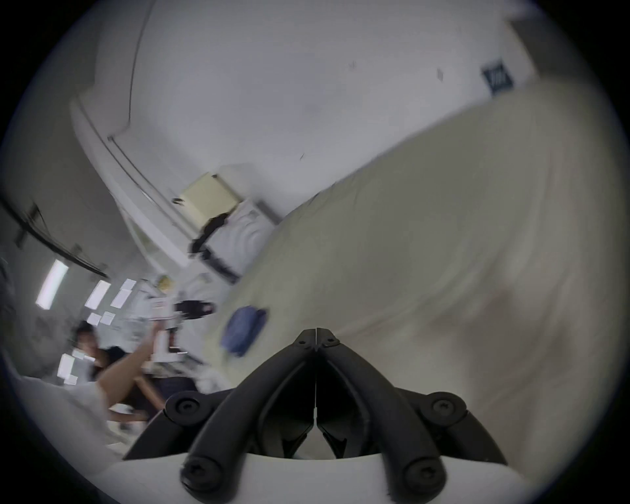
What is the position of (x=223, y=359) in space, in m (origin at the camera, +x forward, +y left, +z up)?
(0.525, 0.316, -0.369)

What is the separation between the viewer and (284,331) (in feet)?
1.41

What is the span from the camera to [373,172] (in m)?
0.82

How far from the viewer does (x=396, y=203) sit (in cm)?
48.2

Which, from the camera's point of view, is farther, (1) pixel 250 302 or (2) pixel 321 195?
(2) pixel 321 195

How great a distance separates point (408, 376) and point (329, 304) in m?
0.23

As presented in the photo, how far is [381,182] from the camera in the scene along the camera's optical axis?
2.184 feet

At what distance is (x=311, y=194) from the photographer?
1.35m

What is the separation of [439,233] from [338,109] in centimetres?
93.2

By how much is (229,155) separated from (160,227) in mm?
1253

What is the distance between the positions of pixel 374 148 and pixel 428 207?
0.75 metres

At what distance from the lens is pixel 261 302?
25.33 inches

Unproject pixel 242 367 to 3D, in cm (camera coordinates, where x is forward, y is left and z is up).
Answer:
(42.5, 20.1, -31.8)

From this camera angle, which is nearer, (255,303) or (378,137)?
(255,303)

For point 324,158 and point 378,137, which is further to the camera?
point 324,158

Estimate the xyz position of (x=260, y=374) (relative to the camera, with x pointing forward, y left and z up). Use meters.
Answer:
(0.062, 0.022, -0.049)

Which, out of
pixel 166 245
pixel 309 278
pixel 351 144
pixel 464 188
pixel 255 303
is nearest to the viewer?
pixel 464 188

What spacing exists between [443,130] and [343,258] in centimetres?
78.4

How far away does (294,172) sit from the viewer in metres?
1.26

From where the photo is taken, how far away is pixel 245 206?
1477 mm

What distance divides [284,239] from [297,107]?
0.81 metres

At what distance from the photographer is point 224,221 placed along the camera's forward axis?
51.49 inches

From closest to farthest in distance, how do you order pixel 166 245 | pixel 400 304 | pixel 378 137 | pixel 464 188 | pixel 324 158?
pixel 400 304 < pixel 464 188 < pixel 378 137 < pixel 324 158 < pixel 166 245
